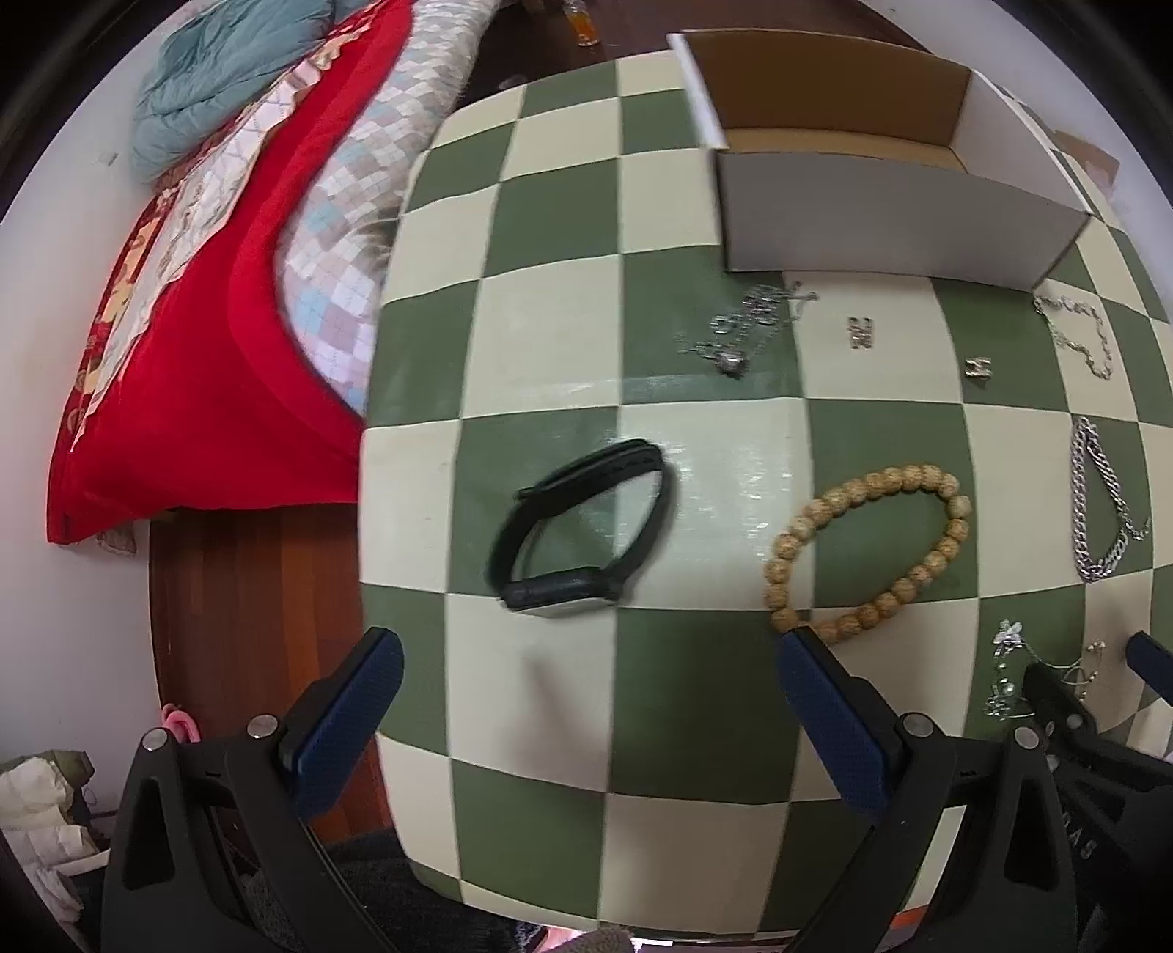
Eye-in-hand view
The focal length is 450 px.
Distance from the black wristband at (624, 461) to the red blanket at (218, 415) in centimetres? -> 39.9
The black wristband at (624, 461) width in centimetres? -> 5.3
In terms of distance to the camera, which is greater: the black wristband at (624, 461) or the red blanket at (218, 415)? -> red blanket
